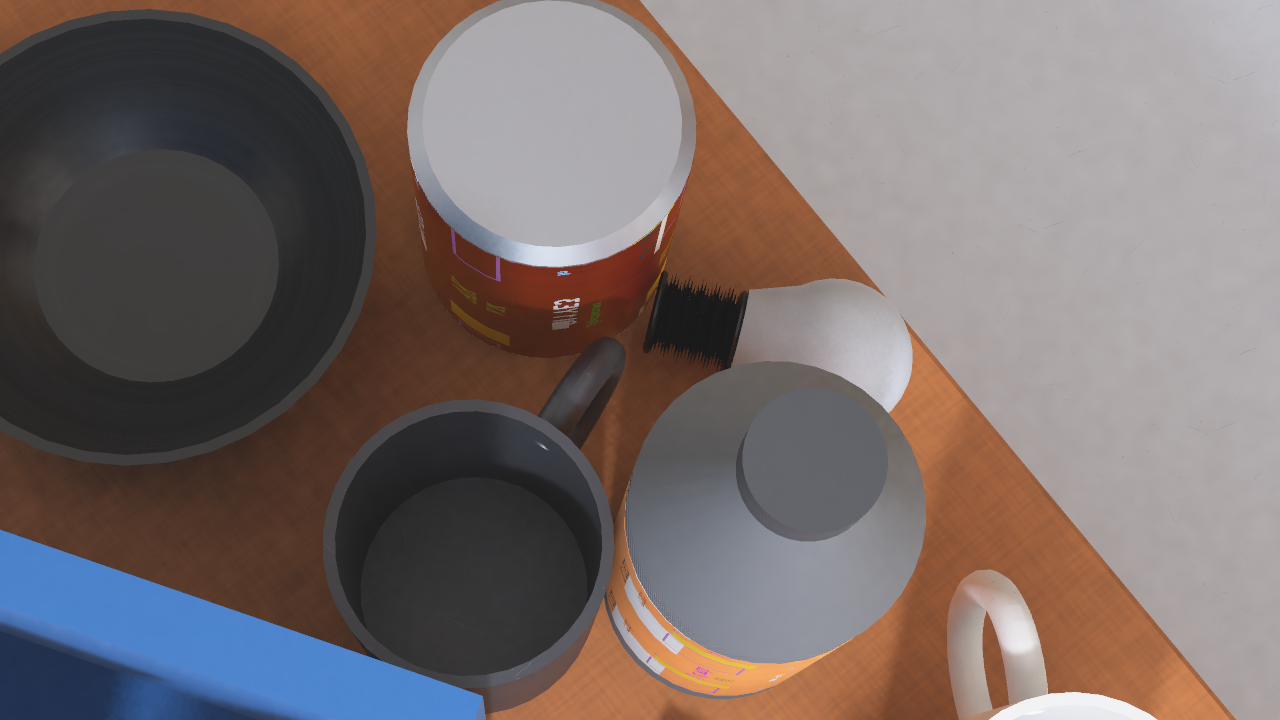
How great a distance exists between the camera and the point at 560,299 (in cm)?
57.0

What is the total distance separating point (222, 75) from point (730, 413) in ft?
0.759

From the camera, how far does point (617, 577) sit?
0.558 m

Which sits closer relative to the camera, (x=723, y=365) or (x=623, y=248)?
(x=623, y=248)

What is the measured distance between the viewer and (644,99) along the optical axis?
54.5 cm

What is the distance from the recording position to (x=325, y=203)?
627 mm

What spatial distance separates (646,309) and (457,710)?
263 millimetres

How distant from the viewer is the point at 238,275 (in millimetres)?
637

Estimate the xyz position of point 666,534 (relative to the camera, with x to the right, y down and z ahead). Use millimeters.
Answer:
(6, 39, 480)

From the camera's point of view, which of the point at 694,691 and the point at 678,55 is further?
the point at 678,55

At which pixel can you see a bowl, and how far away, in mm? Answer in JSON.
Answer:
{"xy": [170, 236], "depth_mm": 638}

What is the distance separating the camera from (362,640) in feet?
1.704

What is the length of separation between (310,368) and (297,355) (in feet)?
0.055

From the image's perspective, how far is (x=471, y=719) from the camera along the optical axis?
399 mm

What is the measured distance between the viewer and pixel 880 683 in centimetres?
62.5

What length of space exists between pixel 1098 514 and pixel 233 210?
2.643ft

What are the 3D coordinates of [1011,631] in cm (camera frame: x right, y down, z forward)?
(9.3, 6.8, 53.6)

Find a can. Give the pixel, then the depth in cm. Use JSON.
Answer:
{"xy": [548, 171], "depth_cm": 53.9}
